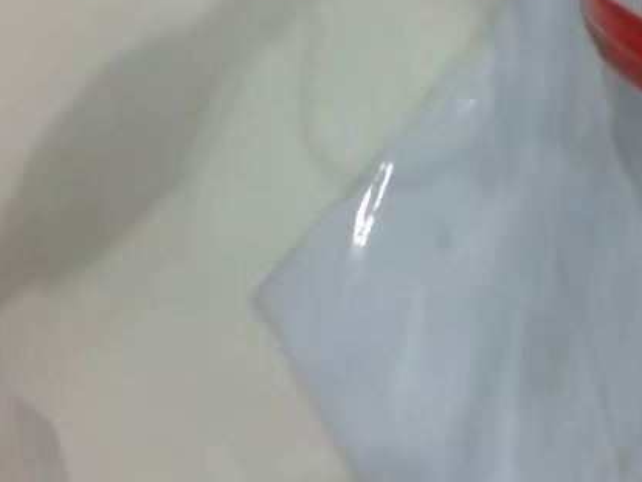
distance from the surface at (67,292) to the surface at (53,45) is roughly 175 millimetres
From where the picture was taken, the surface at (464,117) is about 350 millimetres away.
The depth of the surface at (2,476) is 972 millimetres.
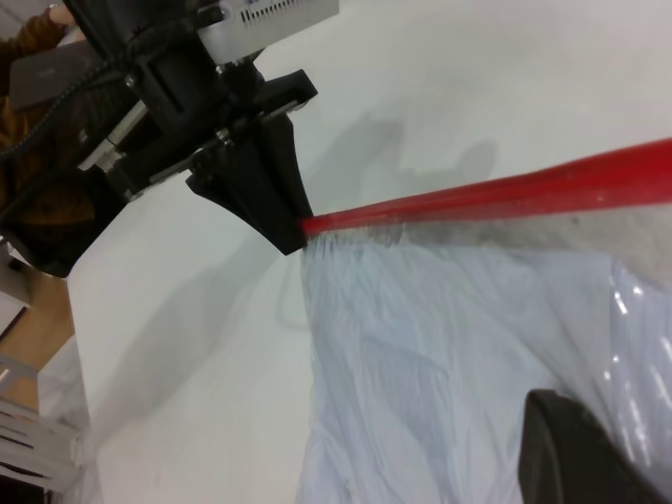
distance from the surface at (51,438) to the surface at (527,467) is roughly 1175 millimetres
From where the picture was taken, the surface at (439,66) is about 524 millimetres away.
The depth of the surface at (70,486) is 1092 millimetres.
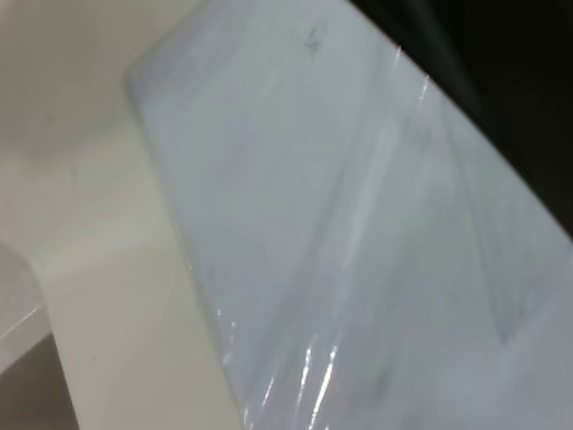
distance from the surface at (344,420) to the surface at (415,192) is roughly 73 millimetres
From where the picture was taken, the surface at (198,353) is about 324 millimetres away.
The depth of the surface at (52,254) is 383 millimetres.
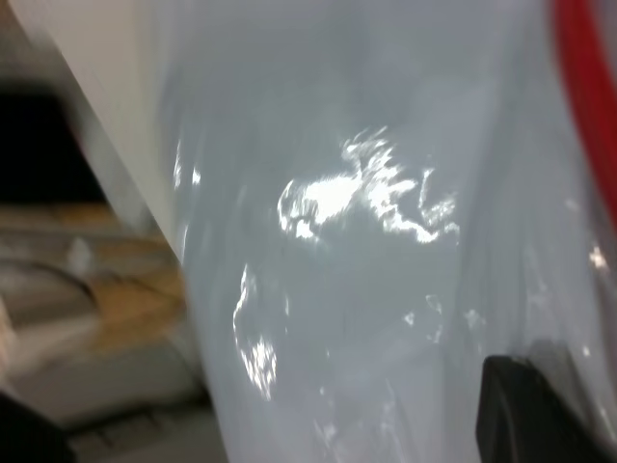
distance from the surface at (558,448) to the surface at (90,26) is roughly 311 millimetres
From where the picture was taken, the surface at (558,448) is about 87 millimetres away.
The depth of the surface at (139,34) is 285 millimetres.
